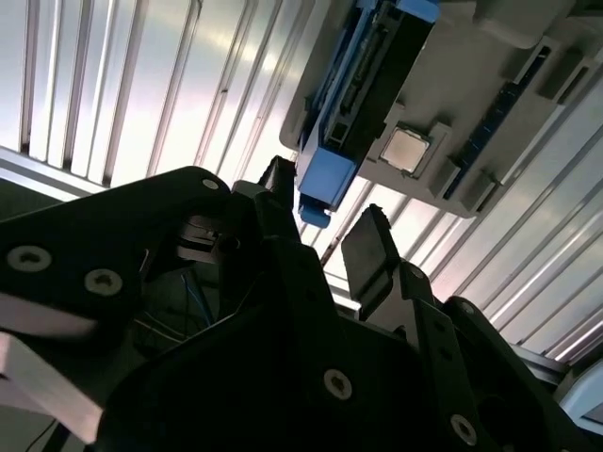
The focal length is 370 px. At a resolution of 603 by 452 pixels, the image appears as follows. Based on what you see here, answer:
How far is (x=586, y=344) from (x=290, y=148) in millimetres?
444

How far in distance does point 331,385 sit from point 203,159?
32.1 cm

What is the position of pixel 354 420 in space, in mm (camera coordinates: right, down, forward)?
(9, 33, 62)

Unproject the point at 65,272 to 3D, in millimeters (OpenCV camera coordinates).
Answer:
(-42, 9, 66)

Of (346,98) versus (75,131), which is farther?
(75,131)

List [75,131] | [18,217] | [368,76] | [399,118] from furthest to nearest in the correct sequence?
[75,131] → [399,118] → [368,76] → [18,217]

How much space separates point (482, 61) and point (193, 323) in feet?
5.046

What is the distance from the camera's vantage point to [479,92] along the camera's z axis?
0.308 m

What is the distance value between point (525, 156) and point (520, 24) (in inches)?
8.42

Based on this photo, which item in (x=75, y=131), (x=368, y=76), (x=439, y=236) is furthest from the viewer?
(x=439, y=236)

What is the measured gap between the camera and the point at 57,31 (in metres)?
0.304

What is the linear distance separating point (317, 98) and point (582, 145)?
246mm

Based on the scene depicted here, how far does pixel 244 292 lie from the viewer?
0.101 m

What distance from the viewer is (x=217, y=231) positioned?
10.7 cm

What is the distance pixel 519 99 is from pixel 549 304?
10.71 inches

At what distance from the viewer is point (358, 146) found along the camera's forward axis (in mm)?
183

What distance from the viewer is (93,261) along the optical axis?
2.78 inches

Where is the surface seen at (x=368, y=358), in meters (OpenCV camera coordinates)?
(0.016, 0.031, 0.085)

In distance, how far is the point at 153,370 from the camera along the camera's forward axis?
0.063 m

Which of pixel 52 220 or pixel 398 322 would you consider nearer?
pixel 52 220

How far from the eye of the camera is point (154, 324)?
5.221 feet

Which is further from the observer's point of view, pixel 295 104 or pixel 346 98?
pixel 295 104

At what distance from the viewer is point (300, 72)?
0.313 meters
